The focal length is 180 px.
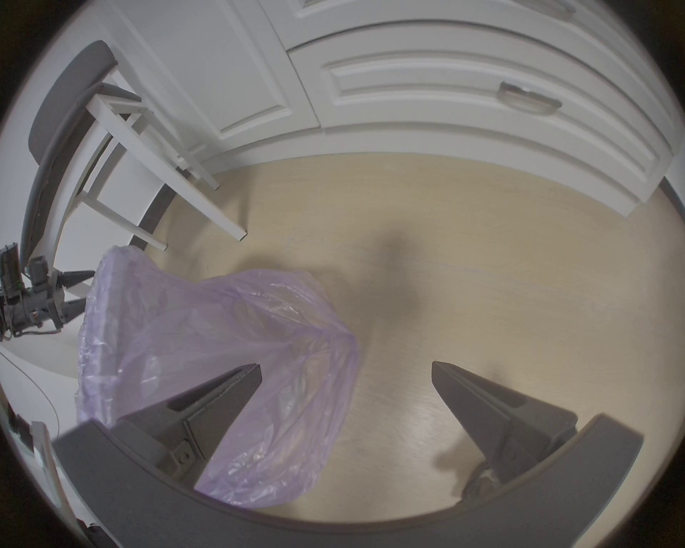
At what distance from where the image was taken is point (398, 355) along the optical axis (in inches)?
8.83

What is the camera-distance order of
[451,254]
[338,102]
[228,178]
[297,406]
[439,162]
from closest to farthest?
1. [297,406]
2. [451,254]
3. [338,102]
4. [439,162]
5. [228,178]

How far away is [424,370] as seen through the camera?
0.21 metres

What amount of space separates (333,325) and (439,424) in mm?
194

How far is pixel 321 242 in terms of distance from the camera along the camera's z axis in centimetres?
32.9

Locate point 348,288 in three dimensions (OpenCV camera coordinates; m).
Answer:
(0.010, 0.022, 0.281)

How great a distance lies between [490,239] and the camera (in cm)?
23.9

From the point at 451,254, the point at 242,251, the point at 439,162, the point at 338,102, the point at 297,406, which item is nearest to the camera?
the point at 297,406

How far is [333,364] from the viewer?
23.8cm

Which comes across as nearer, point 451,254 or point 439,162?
point 451,254

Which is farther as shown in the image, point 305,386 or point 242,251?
point 242,251

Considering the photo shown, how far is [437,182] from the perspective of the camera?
30.5 cm

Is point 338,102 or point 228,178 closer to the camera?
point 338,102

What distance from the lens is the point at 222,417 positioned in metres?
0.06

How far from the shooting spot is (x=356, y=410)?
21.1 cm

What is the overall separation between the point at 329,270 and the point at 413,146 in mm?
319

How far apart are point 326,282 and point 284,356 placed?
128 mm

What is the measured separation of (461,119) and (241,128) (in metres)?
0.53

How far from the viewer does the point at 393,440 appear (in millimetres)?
182

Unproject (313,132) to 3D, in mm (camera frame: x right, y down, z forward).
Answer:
(-68, -337, 372)

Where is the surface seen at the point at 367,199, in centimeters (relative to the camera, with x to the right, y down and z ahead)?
(4.8, -14.1, 33.6)

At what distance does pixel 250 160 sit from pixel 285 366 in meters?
0.63

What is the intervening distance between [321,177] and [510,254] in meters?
0.41
